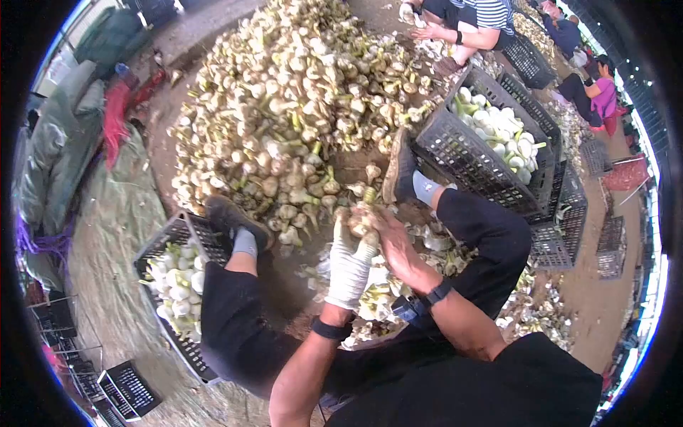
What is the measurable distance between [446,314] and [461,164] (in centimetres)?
51.3

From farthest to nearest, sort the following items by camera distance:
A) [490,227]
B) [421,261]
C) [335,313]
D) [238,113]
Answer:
[238,113], [490,227], [421,261], [335,313]

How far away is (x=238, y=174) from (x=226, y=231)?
0.643 ft

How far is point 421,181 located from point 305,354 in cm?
55.5

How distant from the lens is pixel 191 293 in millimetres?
448

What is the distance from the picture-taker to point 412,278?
0.331 metres

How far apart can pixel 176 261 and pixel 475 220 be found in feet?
2.661

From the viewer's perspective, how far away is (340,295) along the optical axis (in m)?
0.305

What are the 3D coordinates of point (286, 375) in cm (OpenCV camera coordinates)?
(-8.9, 26.3, 25.3)

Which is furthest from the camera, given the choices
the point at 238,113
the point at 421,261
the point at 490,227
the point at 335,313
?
the point at 238,113

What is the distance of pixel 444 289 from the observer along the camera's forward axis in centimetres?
31.7

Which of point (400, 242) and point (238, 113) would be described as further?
point (238, 113)

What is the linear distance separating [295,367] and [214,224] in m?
0.521

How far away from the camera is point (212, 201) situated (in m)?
0.589

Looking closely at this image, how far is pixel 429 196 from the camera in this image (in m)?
0.603

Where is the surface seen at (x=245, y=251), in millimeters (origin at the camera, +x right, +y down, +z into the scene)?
(-268, 124, 545)

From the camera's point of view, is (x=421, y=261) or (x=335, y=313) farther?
(x=421, y=261)

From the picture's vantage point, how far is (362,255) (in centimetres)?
31.6

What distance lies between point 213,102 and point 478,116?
3.210 feet

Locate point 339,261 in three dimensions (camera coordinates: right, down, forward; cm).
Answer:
(-0.7, 8.4, 32.8)

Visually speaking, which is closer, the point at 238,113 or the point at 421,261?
the point at 421,261

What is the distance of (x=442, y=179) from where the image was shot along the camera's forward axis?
744mm

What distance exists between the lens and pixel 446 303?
0.312 meters
